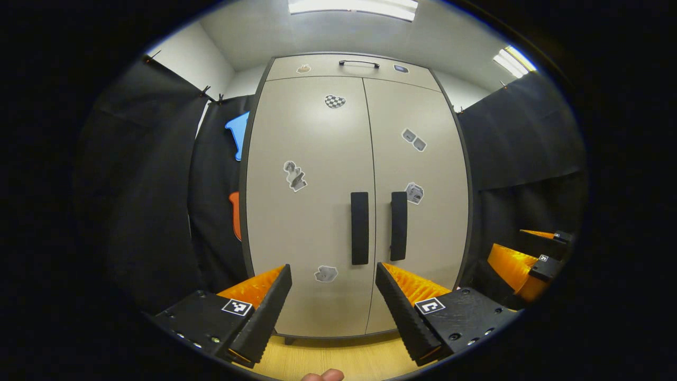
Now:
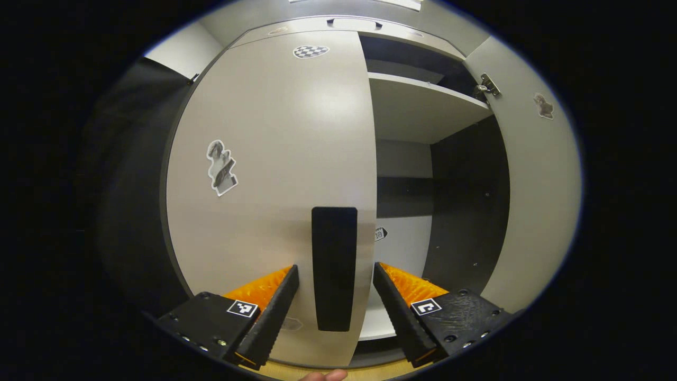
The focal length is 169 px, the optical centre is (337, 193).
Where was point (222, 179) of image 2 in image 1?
[297, 182]
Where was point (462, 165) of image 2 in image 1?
hidden
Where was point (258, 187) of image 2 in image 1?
[320, 186]
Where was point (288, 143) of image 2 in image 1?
[333, 165]
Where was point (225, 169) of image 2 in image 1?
[298, 177]
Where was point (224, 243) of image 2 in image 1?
[297, 217]
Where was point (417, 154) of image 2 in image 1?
hidden
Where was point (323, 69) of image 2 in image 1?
[345, 120]
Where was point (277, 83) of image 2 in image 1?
[321, 128]
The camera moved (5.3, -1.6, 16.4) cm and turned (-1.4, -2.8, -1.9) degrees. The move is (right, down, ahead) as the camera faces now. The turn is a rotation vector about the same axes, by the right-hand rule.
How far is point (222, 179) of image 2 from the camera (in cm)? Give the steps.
Match in image 1: (297, 182)
Lens distortion: too large to triangulate
Depth by eye ~ 13.2 cm
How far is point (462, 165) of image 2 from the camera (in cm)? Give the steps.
Match in image 1: hidden, so can't triangulate
Depth by eye ~ 28.4 cm
